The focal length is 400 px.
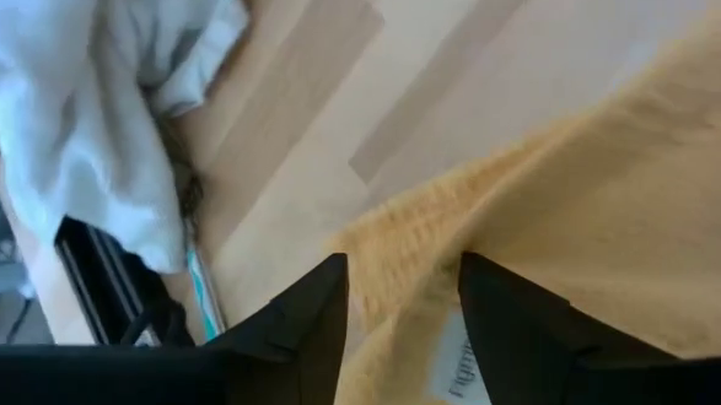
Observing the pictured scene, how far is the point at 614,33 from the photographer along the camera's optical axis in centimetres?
12.9

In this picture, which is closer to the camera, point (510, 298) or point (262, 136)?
point (510, 298)

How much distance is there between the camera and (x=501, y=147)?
0.148 m

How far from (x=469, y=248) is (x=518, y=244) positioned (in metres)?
0.017

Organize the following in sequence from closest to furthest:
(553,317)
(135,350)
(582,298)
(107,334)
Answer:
1. (135,350)
2. (553,317)
3. (582,298)
4. (107,334)

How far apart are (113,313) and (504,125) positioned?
28.0 centimetres

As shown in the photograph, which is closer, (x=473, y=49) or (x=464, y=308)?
(x=464, y=308)

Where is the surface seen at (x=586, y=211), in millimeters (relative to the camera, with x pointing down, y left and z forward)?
(3, -71, 126)

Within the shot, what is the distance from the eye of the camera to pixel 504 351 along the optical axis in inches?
3.05

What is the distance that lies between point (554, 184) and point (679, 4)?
0.213 feet

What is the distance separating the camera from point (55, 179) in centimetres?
21.2

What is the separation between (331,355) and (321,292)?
0.045ft

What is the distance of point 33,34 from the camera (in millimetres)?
169

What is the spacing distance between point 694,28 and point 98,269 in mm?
343

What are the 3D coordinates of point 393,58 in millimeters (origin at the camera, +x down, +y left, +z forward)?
(-62, -14, 171)

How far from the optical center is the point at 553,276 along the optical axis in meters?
0.130

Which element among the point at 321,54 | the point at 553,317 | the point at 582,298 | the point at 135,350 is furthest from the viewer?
the point at 321,54

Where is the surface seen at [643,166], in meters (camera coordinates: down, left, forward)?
(-0.011, -0.085, 0.120)

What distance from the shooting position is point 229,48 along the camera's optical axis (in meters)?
0.213

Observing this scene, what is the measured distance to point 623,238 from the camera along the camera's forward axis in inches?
4.82

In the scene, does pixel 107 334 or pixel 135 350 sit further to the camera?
pixel 107 334

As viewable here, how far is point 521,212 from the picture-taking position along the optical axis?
127mm

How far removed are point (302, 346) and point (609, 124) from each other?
11.0 centimetres
